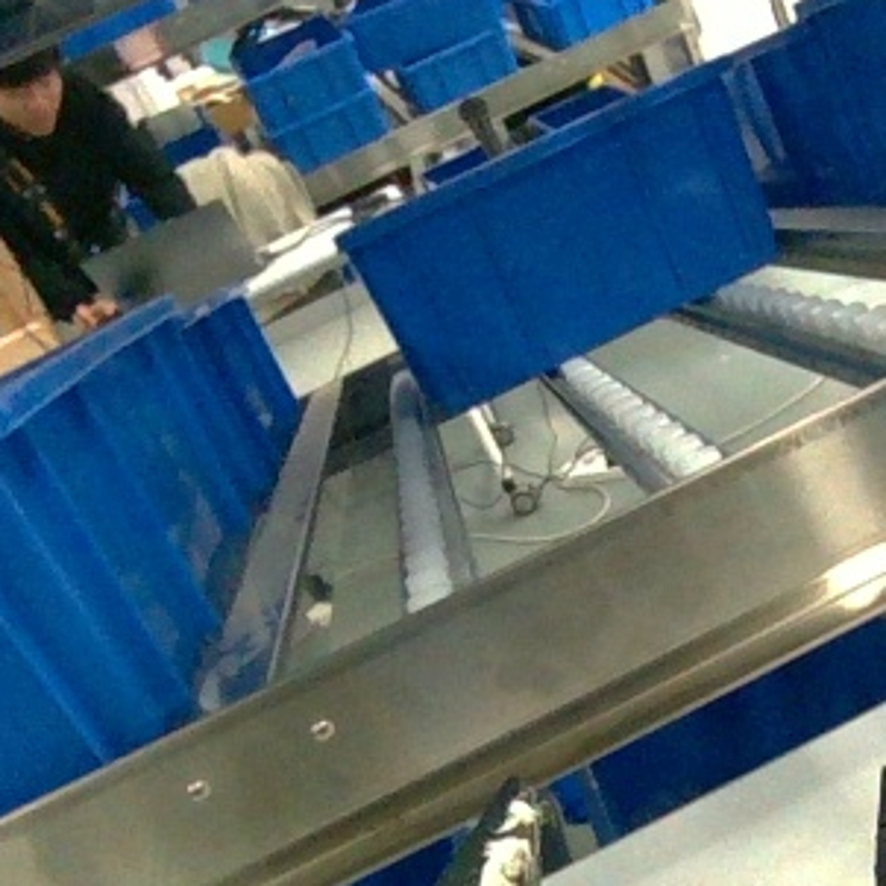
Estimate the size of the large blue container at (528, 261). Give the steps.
Physical size ≈ 32.4 cm
Edge pixels: (392, 327), (746, 157)
Apparent size = sqrt((746 - 392)^2 + (327 - 157)^2) = 393 px
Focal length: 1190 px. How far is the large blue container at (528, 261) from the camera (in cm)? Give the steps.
Distance = focal length * physical size / apparent size = 1190 * 32.4 / 393 = 98.1 cm
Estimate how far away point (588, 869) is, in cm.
58.5
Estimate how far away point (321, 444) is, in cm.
100.3
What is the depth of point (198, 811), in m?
0.485
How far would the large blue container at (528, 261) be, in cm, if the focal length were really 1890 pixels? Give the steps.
Distance = focal length * physical size / apparent size = 1890 * 32.4 / 393 = 155.8 cm
